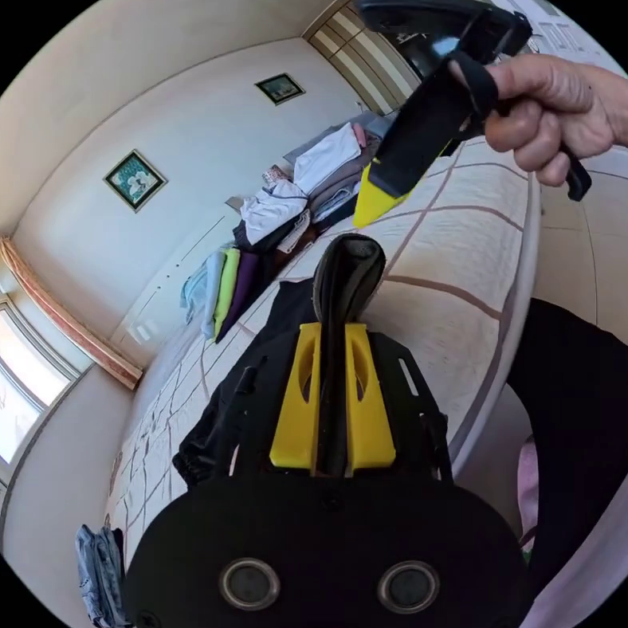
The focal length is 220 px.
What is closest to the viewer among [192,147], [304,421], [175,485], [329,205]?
[304,421]

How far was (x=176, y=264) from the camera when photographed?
7.747ft

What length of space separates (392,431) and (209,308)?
946 mm

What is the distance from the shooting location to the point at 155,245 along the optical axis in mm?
2220

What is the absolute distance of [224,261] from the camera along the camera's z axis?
91.0 centimetres

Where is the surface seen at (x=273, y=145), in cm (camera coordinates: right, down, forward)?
(-57.8, -237.9, 263.2)

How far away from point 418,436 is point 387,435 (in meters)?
0.01

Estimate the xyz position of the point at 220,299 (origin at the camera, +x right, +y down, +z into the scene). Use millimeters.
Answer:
(-399, -66, 907)

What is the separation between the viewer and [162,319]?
92.31 inches

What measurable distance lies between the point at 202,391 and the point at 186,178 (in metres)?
2.76

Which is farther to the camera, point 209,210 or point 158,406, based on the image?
point 209,210

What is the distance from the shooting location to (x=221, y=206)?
2524 mm

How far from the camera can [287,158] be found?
2.67 meters

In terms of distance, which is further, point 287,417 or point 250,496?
point 287,417

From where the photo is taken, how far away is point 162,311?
2.34 metres

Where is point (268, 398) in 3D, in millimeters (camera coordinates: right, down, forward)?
(-17, 31, 78)

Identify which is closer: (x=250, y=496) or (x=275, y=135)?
(x=250, y=496)

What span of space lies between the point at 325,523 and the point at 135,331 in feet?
9.98

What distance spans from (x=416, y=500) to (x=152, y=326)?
9.823 ft

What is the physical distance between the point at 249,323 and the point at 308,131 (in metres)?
3.46

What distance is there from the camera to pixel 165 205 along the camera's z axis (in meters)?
2.19

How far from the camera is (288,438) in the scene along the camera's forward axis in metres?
0.07

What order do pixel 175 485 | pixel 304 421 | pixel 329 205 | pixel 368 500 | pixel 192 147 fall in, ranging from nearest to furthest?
pixel 368 500, pixel 304 421, pixel 175 485, pixel 329 205, pixel 192 147
